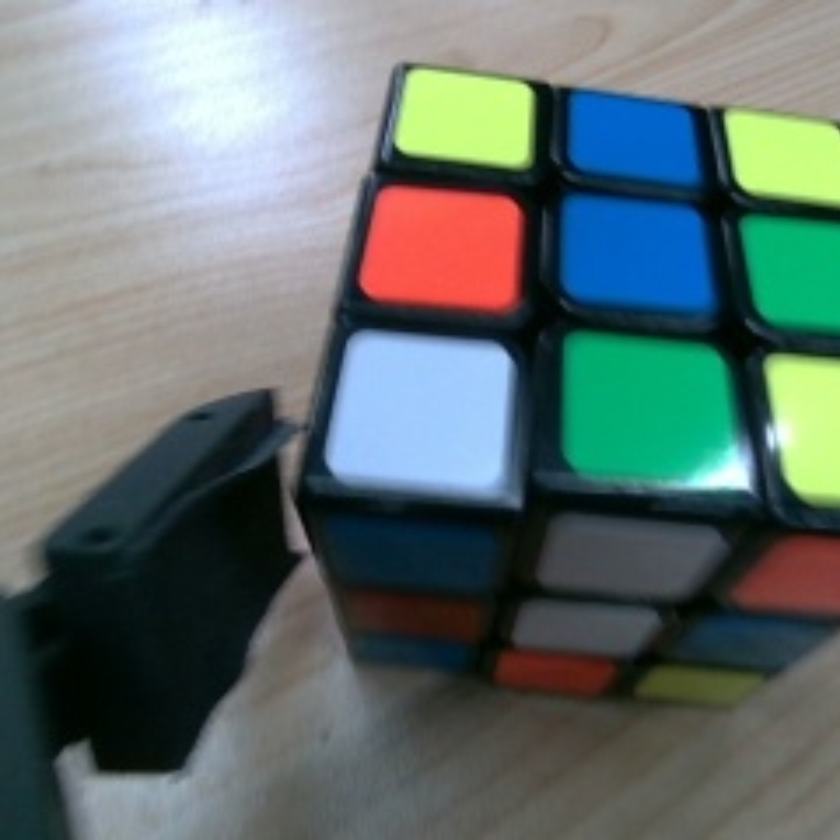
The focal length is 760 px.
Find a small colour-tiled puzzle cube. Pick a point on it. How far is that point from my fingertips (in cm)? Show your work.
Where the fingertips would meet: pixel (571, 470), depth ≈ 11.4 cm
Small colour-tiled puzzle cube: pixel (628, 488), depth ≈ 6.3 cm
Ahead = object depth - fingertip depth = 6.3 - 11.4 = -5.1 cm
Right of the fingertips ≈ 0.1 cm
Down from the fingertips ≈ -0.2 cm
Total distance = √(ahead² + right² + down²) = √((-5.1)² + 0.1² + (-0.2)²) = 5.1 cm
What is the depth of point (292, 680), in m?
0.105
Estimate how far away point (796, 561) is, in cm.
6.8
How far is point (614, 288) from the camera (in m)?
0.068
